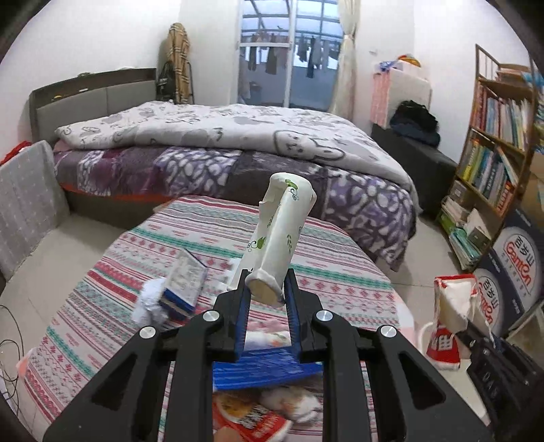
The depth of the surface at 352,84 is seventy-one inches.
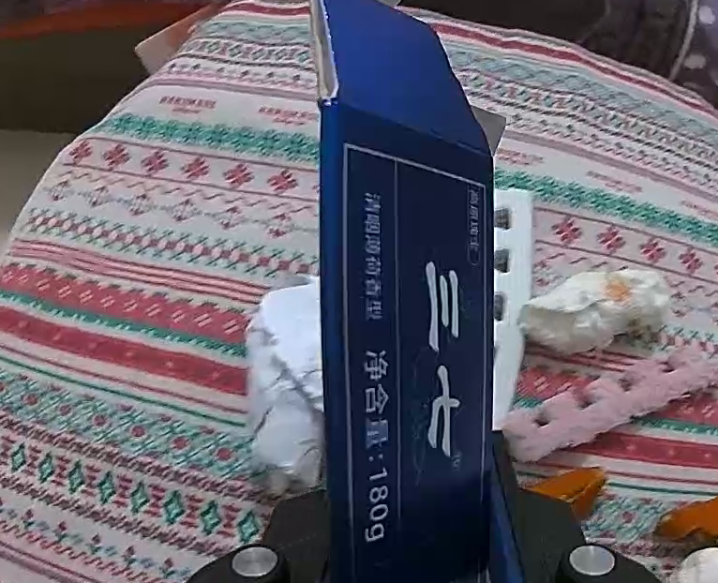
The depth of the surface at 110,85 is twenty-four inches.
